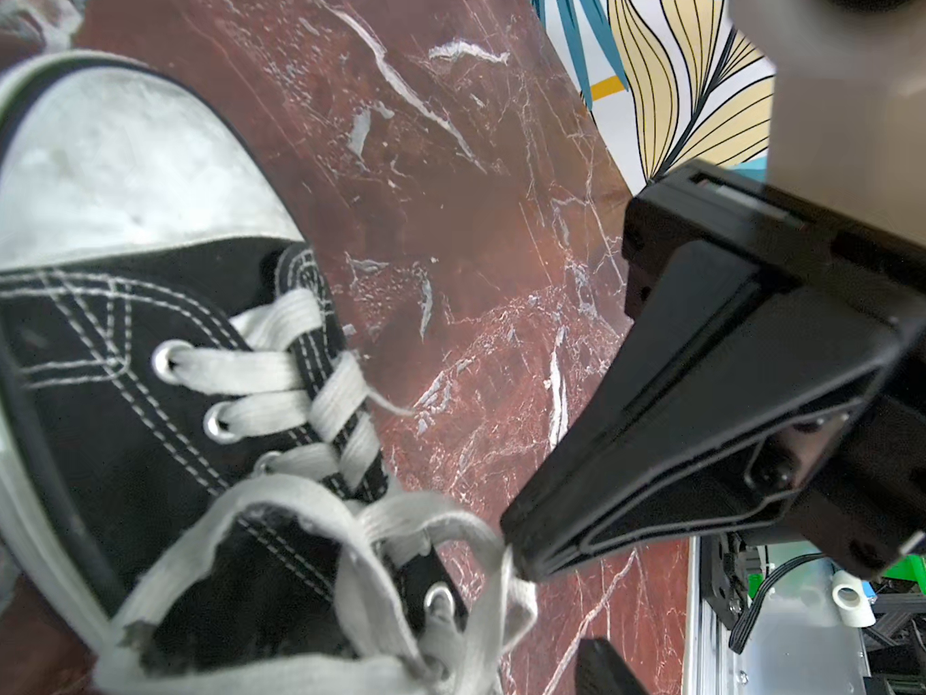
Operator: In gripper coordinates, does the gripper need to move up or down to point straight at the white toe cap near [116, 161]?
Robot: up
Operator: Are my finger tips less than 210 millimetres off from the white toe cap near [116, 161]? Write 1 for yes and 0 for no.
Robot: 1
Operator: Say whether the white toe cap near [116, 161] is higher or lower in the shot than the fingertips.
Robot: higher
